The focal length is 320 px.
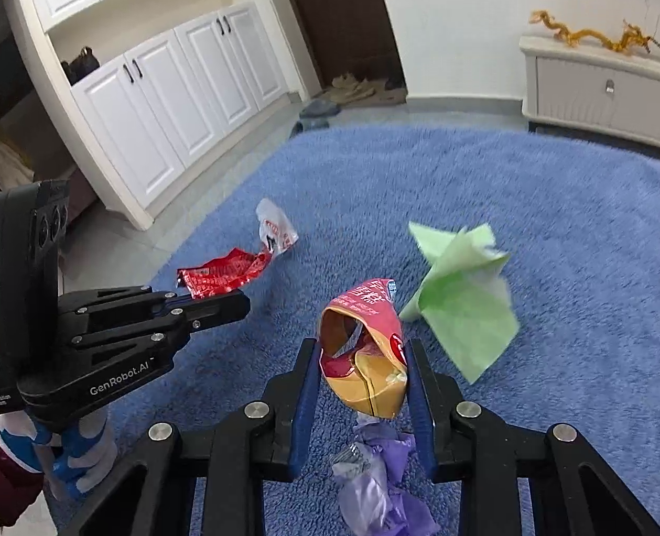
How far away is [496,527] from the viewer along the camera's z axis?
3.7 centimetres

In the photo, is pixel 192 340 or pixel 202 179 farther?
pixel 202 179

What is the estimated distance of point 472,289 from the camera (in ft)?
0.499

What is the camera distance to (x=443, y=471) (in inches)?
2.37

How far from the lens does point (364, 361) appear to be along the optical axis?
110 mm

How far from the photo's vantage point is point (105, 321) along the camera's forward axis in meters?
0.166

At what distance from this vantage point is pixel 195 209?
5.079ft

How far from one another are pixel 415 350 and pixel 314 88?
2.525m

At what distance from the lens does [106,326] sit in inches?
6.54

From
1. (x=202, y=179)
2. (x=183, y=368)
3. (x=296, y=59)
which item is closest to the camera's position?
(x=183, y=368)

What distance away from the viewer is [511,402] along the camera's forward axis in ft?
0.431

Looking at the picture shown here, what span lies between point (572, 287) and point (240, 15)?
2.384 metres

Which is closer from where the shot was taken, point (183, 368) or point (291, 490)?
point (291, 490)

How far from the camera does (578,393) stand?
0.117 metres

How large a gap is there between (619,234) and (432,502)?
211 mm

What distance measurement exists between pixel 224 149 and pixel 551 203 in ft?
6.734

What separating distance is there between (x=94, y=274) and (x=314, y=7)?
7.438 ft

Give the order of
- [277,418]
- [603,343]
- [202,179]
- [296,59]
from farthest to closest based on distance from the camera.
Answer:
[296,59]
[202,179]
[603,343]
[277,418]

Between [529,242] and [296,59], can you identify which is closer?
[529,242]

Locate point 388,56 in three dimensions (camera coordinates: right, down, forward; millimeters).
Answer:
(351, -1400, 1782)

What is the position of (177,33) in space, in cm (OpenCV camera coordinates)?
(-92.7, -134.3, 136.1)

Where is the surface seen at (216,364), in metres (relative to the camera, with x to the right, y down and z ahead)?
(-0.082, 0.069, 0.216)

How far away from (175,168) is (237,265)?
1.786m
